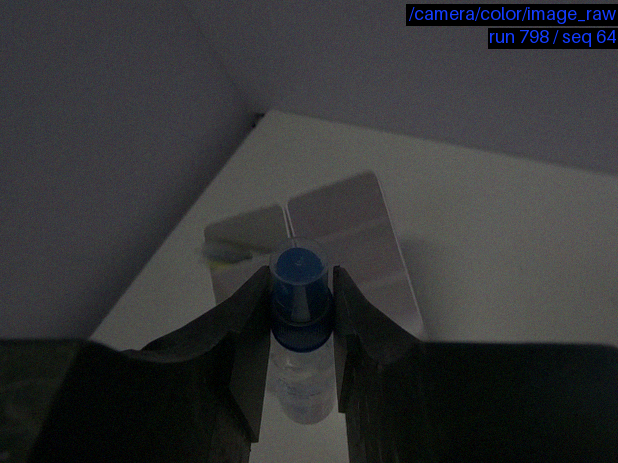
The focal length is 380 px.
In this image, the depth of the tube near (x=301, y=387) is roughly one hundred forty-five millimetres.
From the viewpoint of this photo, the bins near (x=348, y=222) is three hundred seventy-seven millimetres away.
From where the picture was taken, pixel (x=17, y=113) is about four hundred sixty-four millimetres away.
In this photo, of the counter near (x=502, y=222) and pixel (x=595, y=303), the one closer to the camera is pixel (x=595, y=303).
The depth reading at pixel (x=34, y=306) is five hundred forty-two millimetres.
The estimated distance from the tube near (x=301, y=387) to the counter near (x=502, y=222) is three hundred sixty-seven millimetres.
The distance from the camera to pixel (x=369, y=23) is four hundred twenty-six millimetres.
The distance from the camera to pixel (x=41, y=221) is five hundred eighteen millimetres.
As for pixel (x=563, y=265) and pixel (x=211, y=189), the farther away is pixel (x=211, y=189).
